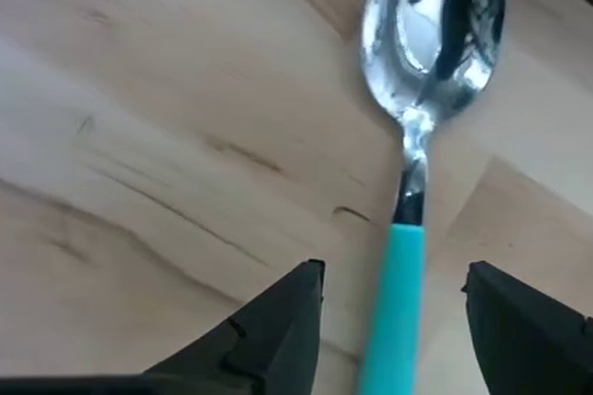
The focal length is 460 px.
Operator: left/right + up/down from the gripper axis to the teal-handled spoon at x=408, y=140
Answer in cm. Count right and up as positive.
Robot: [0.3, 2.7]
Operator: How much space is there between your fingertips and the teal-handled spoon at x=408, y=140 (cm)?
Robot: 4.5
